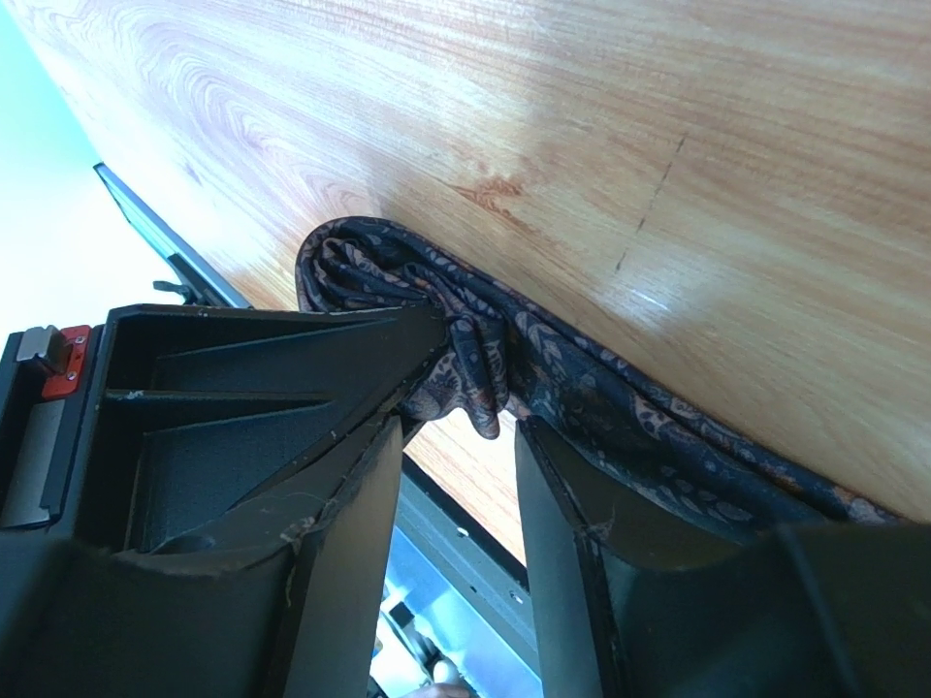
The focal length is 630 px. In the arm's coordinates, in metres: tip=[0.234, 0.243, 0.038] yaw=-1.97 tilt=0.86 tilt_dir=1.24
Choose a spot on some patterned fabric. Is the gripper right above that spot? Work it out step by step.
Patterned fabric: pixel (523, 364)
Going straight down, the gripper lands at: (489, 388)
Offset right in the image ≈ 0.004 m
Offset up in the image ≈ 0.008 m
Image right, in the arm's axes = (cos(yaw), sin(yaw)) = (cos(-1.97), sin(-1.97)) = (-0.389, -0.921)
Image up, in the arm's axes = (-sin(yaw), cos(yaw)) = (0.921, -0.389)
Move = offset right × image right + offset up × image up = 0.004 × (-0.389, -0.921) + 0.008 × (0.921, -0.389) = (0.006, -0.007) m
Target = tip + move = (0.234, 0.243) + (0.006, -0.007) = (0.240, 0.236) m
Distance to move = √(0.006² + (-0.007)²) = 0.009 m
Lined up (within 0.02 m)? 0.009 < 0.02, so yes
